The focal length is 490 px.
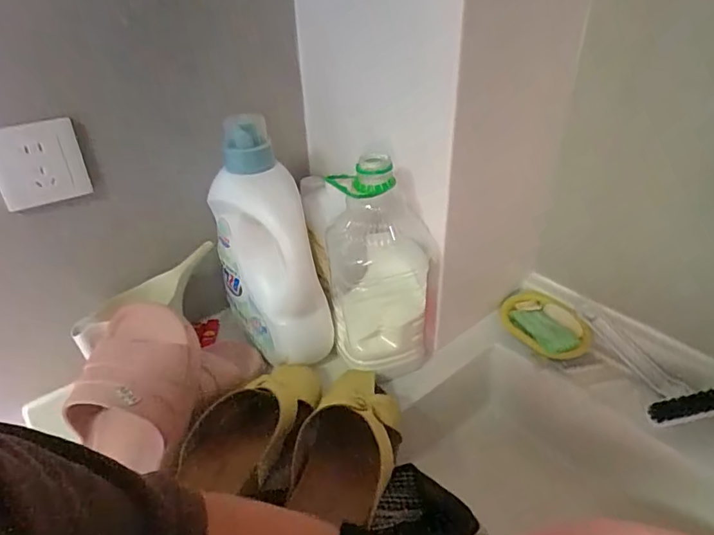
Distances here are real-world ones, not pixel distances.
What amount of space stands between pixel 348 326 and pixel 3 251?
391 millimetres

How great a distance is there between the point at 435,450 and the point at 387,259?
0.334 meters

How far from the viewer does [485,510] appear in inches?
27.41

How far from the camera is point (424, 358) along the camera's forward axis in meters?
0.643

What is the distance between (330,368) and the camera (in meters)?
0.673

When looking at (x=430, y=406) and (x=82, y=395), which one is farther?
(x=430, y=406)

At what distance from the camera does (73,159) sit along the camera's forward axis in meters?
0.533

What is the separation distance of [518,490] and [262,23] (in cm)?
66.2

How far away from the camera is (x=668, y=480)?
605mm

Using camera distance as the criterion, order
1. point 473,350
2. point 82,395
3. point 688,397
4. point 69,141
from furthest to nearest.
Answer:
point 473,350, point 688,397, point 69,141, point 82,395

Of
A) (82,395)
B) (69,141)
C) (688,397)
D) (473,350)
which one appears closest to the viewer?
(82,395)

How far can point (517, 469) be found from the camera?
0.692m

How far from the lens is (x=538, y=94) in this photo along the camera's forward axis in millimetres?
670

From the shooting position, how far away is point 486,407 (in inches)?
27.58

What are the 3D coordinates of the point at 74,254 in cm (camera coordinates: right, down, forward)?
(-32.4, -1.4, 56.1)

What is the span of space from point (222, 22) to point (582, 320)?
23.58 inches

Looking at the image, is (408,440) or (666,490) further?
(408,440)

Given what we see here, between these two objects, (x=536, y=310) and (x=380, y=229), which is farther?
(x=536, y=310)

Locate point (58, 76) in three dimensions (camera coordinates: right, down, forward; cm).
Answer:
(-30.4, -19.5, 49.9)

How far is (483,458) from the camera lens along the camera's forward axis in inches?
27.76

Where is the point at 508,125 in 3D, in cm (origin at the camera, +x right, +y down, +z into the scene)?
(22.1, -20.8, 71.5)

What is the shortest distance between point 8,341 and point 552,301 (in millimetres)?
709

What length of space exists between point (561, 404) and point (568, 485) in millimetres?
110
